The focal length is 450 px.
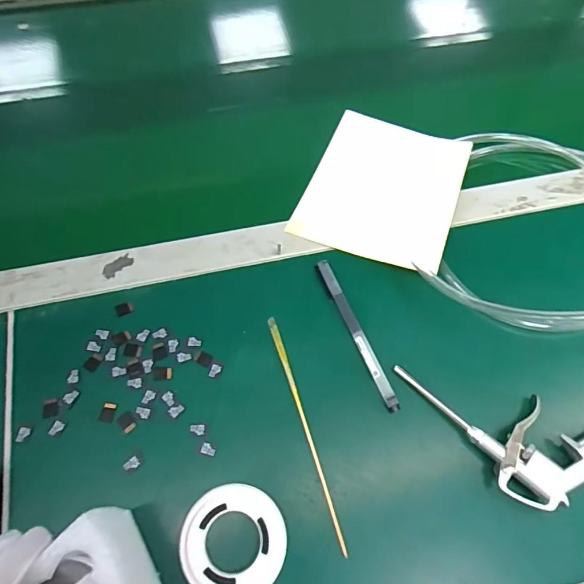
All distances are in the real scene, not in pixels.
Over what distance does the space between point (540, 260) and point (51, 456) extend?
49.6cm

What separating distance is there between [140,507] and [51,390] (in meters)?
0.12

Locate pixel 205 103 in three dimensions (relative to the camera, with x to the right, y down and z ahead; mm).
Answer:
(-179, -390, 923)

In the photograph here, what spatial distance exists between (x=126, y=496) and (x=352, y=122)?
43.4 centimetres

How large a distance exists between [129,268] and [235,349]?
0.13 meters

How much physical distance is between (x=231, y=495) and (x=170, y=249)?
8.87 inches

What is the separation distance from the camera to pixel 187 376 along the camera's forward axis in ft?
1.23

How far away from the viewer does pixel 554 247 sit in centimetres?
47.5

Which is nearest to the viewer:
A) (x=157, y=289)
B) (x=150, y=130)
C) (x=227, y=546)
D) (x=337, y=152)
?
(x=227, y=546)

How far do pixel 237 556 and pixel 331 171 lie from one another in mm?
366

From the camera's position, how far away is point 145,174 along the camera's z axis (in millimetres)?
918

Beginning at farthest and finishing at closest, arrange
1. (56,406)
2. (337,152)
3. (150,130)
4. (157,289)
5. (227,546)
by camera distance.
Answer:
(150,130) → (337,152) → (157,289) → (56,406) → (227,546)

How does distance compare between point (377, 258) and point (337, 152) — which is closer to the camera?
point (377, 258)

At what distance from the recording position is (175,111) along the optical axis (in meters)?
0.93

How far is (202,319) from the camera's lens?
39.7 centimetres

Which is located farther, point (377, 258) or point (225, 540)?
point (377, 258)

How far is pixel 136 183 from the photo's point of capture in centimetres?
91.1

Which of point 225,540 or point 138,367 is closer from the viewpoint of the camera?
point 225,540

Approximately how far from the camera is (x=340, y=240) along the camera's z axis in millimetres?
436

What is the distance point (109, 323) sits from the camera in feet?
1.30

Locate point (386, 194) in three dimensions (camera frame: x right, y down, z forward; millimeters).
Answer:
(98, -101, 464)

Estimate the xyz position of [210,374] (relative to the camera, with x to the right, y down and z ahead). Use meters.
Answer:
(-0.068, 0.070, 0.375)

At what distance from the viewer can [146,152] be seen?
92.5 centimetres
